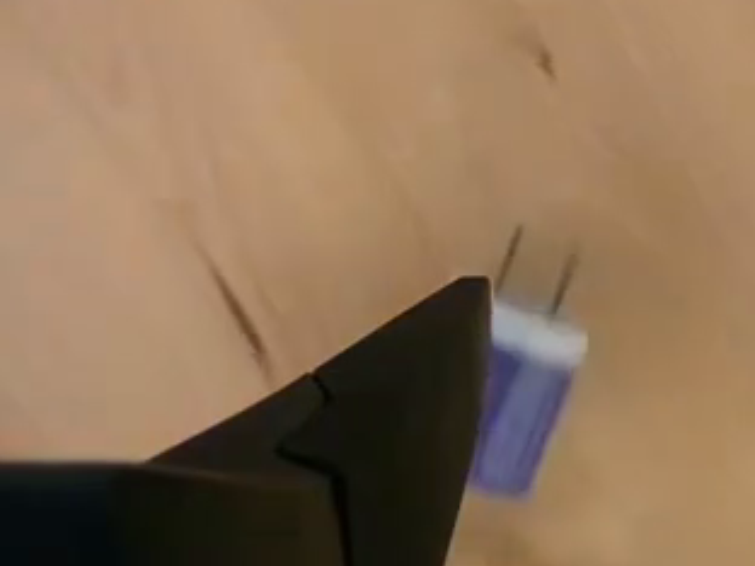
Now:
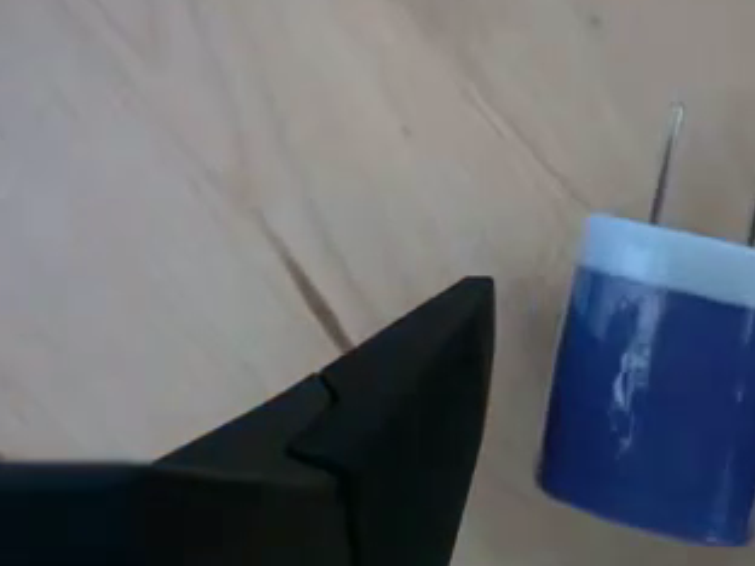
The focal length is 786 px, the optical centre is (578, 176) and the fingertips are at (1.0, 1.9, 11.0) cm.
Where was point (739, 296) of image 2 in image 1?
[542, 352]
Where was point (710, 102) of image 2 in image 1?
[541, 213]
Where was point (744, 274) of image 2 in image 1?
[546, 338]
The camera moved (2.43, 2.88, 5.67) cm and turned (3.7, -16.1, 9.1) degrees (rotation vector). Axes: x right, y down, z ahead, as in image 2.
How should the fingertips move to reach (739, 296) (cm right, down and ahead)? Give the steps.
In image 1: (542, 352)
Lens distortion: small
With the camera's turn undone = (542, 352) rotated by (-3.7, 16.1, -9.1) degrees = (801, 399)
Shift in y = 399 - 296 = 103 px
Pixels from centre = 399 - 176 = 223 px
Depth = (focal length × move down - pixels from centre × move ahead) / shift = (786 × 2.88 - 223 × 5.67) / 103 = (2263.68 - 1264.41) / 103 = 999.27 / 103 = 9.7 cm
Right of the camera = (x - centre x) × depth / focal length = (739 - 578) × 9.7 / 786 = 2.0 cm
Down from the camera = (y - centre y) × depth / focal length = (296 - 176) × 9.7 / 786 = 1.5 cm
From the fingertips = (right, down, depth) - fingertips = (2.0, 1.5, 9.7) - (1.0, 1.9, 11.0) = (1.0, -0.4, -1.3) cm
Between the fingers? yes
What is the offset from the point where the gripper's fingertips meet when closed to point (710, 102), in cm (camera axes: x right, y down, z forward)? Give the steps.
In image 1: (541, 213)
Lens distortion: small
With the camera's turn undone = (541, 213) rotated by (-3.7, 16.1, -9.1) degrees = (776, 254)
Shift in y = 254 - 102 = 152 px
Pixels from centre = 254 - 176 = 78 px
Depth = (focal length × move down - pixels from centre × move ahead) / shift = (786 × 2.88 - 78 × 5.67) / 152 = (2263.68 - 442.26) / 152 = 1821.42 / 152 = 12.0 cm
Right of the camera = (x - centre x) × depth / focal length = (710 - 578) × 12.0 / 786 = 2.0 cm
Down from the camera = (y - centre y) × depth / focal length = (102 - 176) × 12.0 / 786 = -1.1 cm
From the fingertips = (right, down, depth) - fingertips = (2.0, -1.1, 12.0) - (1.0, 1.9, 11.0) = (1.0, -3.0, 1.0) cm
Between the fingers? no
